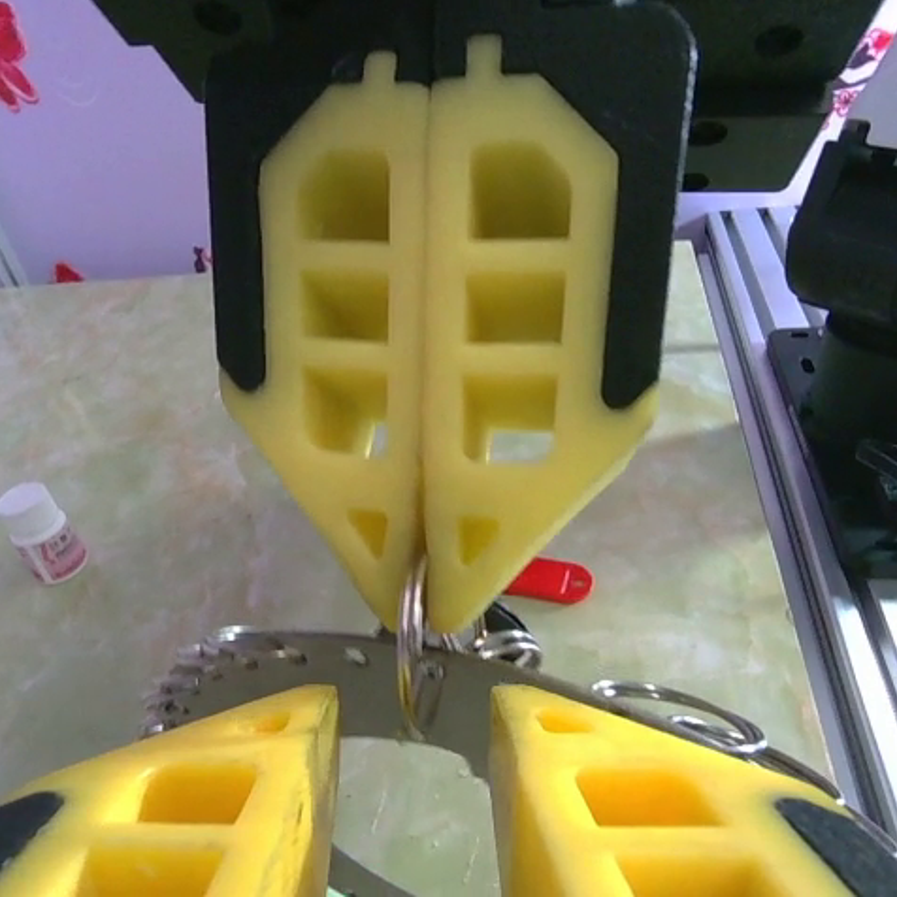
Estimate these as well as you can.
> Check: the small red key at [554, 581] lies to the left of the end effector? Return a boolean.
False
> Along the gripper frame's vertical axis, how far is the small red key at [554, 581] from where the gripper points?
14.7 cm down
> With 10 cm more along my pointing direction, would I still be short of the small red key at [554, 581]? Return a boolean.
True
